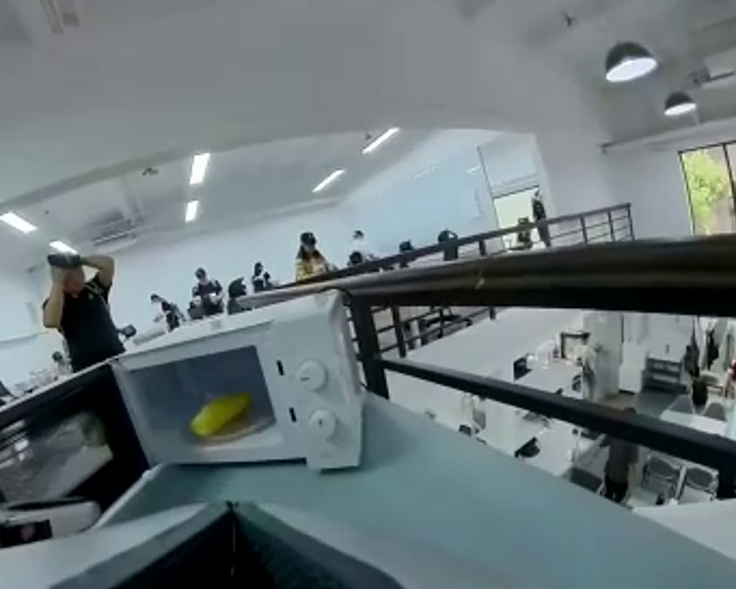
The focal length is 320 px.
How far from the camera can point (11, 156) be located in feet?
3.89

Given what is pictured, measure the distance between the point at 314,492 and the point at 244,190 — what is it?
5408mm

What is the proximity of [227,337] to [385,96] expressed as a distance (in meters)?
3.07

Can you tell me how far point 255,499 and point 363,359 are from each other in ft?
1.71

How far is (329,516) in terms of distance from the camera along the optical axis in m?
0.37

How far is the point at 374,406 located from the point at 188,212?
5.12 m

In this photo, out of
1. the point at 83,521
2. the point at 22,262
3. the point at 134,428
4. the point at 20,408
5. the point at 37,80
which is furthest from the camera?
the point at 22,262

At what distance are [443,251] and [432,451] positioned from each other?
3262 mm

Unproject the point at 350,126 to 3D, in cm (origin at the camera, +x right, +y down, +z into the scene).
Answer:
(-7.5, -138.5, 265.6)

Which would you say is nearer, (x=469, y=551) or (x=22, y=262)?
(x=469, y=551)

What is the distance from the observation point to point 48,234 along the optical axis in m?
3.32

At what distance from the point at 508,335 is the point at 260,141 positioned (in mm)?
3009

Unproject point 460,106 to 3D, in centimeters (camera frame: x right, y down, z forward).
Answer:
(107.1, -195.4, 345.6)

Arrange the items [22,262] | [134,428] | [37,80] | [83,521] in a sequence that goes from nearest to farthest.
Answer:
[83,521] < [134,428] < [37,80] < [22,262]

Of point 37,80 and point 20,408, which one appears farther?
point 37,80

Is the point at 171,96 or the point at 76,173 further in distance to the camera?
the point at 171,96

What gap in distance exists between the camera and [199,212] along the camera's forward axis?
15.456 ft

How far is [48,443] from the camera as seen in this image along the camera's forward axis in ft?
0.96

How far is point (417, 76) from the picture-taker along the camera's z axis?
10.196ft

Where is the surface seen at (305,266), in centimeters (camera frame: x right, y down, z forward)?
(-67.7, -31.9, 363.5)

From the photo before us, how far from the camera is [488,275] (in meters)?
0.54

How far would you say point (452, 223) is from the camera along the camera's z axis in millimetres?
5726

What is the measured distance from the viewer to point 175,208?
453.8cm
